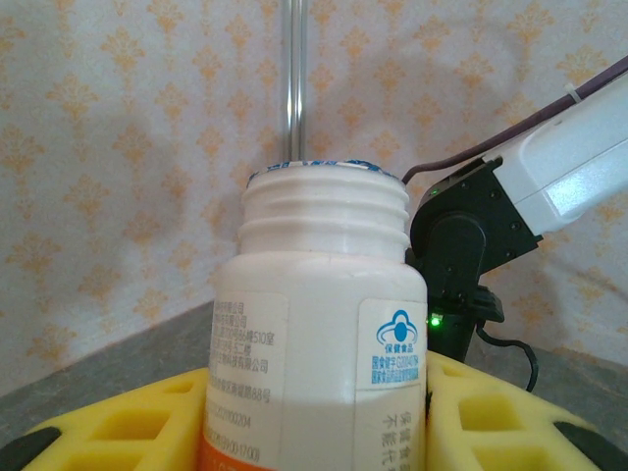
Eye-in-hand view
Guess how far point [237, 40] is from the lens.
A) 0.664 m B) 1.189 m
A)

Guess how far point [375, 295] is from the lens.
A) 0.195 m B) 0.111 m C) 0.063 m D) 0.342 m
C)

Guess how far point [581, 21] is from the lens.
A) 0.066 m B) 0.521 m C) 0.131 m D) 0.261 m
B)

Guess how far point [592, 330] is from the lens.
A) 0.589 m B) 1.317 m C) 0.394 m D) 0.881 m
A)

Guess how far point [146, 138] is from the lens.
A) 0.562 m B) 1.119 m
A)

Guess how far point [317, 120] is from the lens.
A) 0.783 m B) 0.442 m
A)

